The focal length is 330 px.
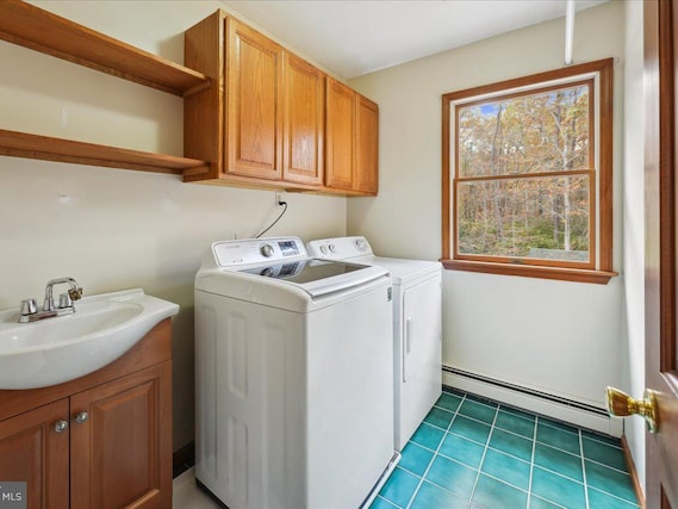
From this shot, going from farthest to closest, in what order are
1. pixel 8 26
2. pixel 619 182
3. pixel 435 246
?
pixel 435 246 > pixel 619 182 > pixel 8 26

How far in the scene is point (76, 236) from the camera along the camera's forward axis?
1.36 m

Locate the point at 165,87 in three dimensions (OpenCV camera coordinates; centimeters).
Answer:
(-89, -85, 163)

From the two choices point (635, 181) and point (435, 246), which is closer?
point (635, 181)

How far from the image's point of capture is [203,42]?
1.59m

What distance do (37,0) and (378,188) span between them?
2266 mm

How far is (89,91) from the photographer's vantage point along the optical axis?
138 cm

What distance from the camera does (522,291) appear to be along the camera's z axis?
7.61ft

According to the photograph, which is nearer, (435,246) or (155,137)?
(155,137)

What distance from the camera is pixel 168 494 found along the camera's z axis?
1365 millimetres

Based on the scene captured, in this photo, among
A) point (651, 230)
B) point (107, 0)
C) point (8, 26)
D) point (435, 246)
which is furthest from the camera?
point (435, 246)

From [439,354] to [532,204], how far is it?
1223 millimetres

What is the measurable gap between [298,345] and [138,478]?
857mm

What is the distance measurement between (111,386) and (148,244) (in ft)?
2.33

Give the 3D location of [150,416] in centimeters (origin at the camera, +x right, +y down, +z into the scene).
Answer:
(-77, 66, 130)

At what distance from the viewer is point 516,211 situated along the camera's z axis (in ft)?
7.72

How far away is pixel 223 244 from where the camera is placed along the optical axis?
5.49 ft

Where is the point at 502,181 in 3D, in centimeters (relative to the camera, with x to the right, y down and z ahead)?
(116, -52, 239)

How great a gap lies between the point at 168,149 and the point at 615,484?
2.86 meters

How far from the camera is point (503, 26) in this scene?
2.21 meters

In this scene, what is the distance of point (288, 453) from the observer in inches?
49.0

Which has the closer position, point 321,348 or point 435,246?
point 321,348

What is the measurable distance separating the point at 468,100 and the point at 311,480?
8.43 ft
